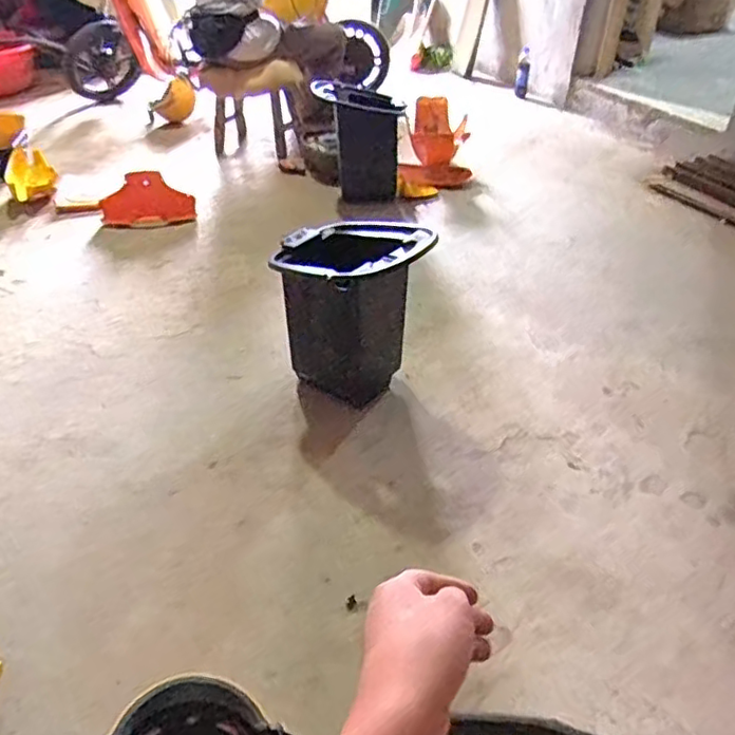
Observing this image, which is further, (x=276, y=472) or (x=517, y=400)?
(x=517, y=400)

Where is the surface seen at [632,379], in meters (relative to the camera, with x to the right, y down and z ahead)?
(0.588, 0.027, 1.430)

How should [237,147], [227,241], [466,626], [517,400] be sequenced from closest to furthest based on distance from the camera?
[466,626] → [517,400] → [227,241] → [237,147]

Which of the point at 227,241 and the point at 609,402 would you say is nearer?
the point at 609,402

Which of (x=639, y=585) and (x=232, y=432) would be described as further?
(x=232, y=432)

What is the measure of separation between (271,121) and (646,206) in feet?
4.87

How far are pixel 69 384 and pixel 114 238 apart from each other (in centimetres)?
65.5

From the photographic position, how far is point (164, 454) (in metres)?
1.22

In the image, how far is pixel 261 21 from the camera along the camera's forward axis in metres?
2.27

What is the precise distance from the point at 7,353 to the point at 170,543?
0.71 m

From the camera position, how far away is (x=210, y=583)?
3.333ft

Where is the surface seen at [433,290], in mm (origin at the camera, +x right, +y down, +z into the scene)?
(170, -197, 1659)

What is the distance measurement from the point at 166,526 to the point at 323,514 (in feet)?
0.88

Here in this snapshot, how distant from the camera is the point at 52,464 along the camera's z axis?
1.23m

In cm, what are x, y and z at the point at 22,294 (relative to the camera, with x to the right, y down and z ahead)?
(-88.0, -18.7, 164.1)

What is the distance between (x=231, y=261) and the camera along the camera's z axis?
179.3 cm

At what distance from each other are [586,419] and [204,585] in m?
0.81

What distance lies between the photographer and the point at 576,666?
2.977 feet

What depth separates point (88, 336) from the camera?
1.51m

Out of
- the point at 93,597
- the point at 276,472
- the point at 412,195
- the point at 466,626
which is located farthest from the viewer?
the point at 412,195

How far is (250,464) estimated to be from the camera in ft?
4.01

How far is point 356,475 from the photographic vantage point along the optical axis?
1.20 metres

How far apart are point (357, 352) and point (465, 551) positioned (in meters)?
0.40
